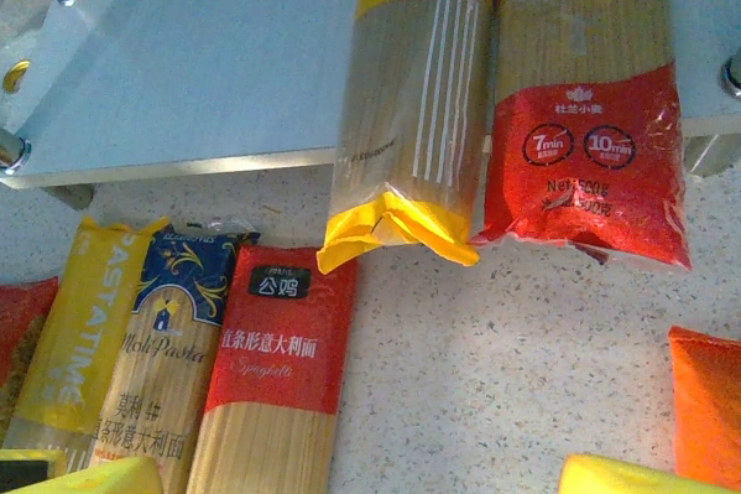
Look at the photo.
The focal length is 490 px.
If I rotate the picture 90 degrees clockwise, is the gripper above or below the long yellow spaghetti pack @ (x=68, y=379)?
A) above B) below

B

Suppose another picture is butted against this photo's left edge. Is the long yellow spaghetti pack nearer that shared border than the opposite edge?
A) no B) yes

B

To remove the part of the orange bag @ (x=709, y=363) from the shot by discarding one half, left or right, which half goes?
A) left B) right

B

